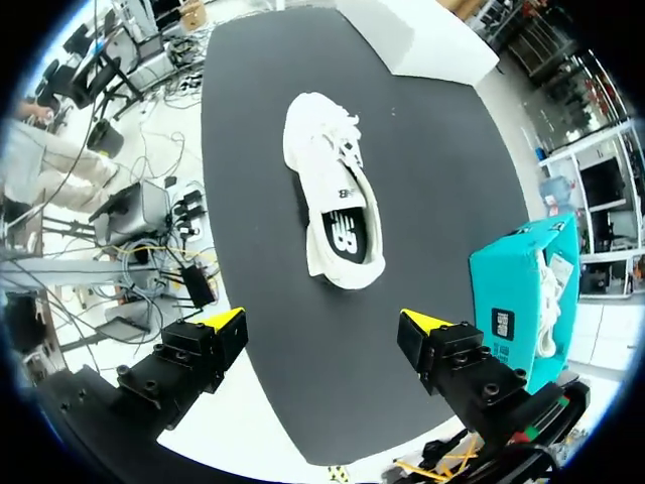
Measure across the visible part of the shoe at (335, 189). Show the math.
Actual span: about 7.3 cm
Opposite edges: (305, 196), (368, 183)
Span in the image = sqrt((368 - 305)^2 + (196 - 183)^2) = 64 px
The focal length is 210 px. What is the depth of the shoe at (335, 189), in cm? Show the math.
Distance from the camera = focal length * actual span / span in the image = 210 * 7.3 / 64 = 24.0 cm
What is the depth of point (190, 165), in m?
1.029
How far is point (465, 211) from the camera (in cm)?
33.8
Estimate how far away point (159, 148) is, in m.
1.019
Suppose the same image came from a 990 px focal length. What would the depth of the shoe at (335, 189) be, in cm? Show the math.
Distance from the camera = focal length * actual span / span in the image = 990 * 7.3 / 64 = 112.9 cm
